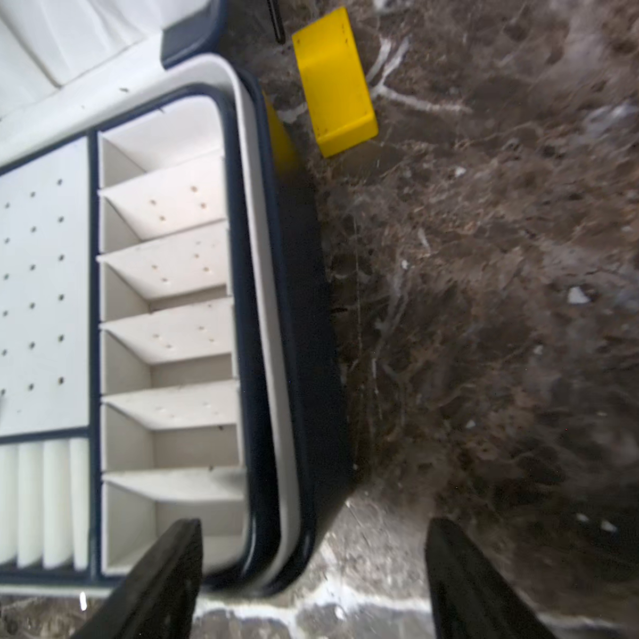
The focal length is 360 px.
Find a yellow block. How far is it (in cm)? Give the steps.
Position in the image: (336, 89)
Edge pixels: (304, 90), (364, 74)
Apparent size = sqrt((364 - 304)**2 + (90 - 74)**2) = 62 px
Real size ~ 2.9 cm
Depth = focal length * real size / apparent size = 360 * 2.9 / 62 = 16.8 cm
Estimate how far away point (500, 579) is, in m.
0.070
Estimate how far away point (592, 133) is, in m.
0.144
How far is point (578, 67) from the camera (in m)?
0.149
